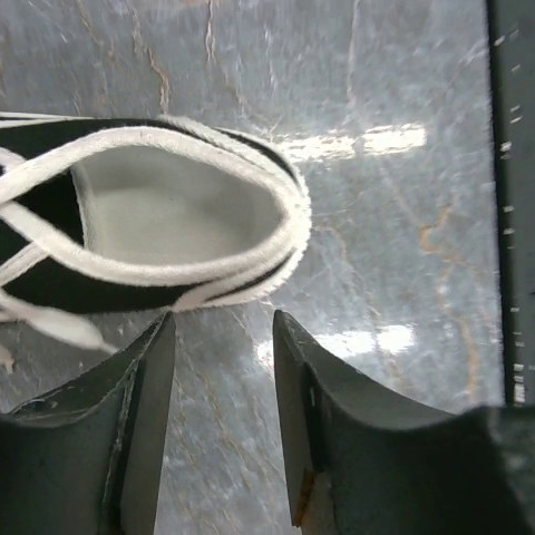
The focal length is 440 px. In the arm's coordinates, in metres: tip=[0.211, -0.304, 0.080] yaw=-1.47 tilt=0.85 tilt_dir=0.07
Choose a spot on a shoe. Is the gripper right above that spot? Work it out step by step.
Shoe: at (10, 217)
Going straight down, the gripper lands at: (220, 302)
Error right in the picture ≈ -0.066 m
Error up in the picture ≈ 0.035 m
Picture right, in the arm's axes = (cos(yaw), sin(yaw)) = (cos(-1.47), sin(-1.47)) = (0.101, -0.995)
Picture up, in the arm's axes = (-sin(yaw), cos(yaw)) = (0.995, 0.101)
Move = error right × picture right + error up × picture up = -0.066 × (0.101, -0.995) + 0.035 × (0.995, 0.101) = (0.028, 0.069) m
Target = tip + move = (0.211, -0.304) + (0.028, 0.069) = (0.239, -0.235) m
Length of the move = √(0.028² + 0.069²) = 0.074 m
Lined up (within 0.02 m)? 0.074 ≥ 0.02, so no
